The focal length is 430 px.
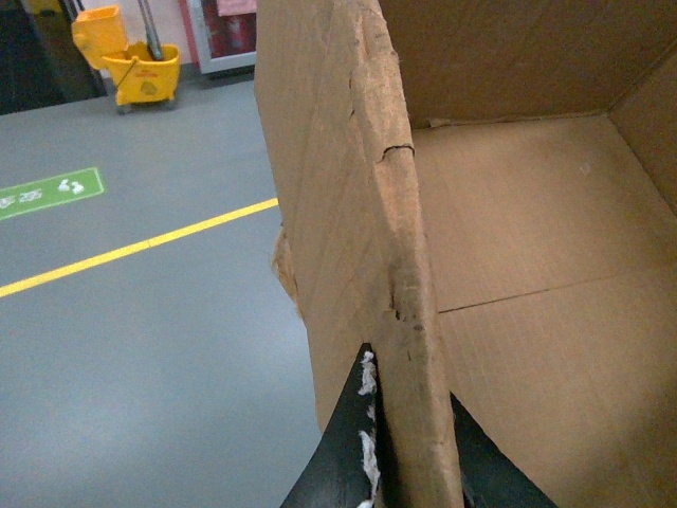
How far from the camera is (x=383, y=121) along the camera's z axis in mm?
81

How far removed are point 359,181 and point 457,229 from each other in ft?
0.733

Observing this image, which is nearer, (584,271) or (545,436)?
(545,436)

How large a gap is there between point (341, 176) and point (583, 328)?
0.801 ft

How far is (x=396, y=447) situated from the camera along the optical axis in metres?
0.078

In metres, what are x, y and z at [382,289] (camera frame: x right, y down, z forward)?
(0.006, 0.005, 0.080)

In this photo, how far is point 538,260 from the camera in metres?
0.298

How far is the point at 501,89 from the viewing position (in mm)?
318

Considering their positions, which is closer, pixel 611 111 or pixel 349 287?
pixel 349 287

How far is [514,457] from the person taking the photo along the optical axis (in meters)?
0.236

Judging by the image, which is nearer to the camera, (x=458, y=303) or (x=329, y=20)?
(x=329, y=20)

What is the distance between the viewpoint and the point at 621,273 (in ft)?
0.997

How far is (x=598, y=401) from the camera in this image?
10.26 inches

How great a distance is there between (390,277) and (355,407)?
2.3 cm

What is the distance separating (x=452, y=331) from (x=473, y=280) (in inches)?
1.58

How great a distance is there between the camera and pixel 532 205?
32.0cm

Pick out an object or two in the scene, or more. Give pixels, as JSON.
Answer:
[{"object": "yellow mop bucket", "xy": [132, 64]}]

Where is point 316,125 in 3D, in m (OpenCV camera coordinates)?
(-0.009, -0.039, 0.122)
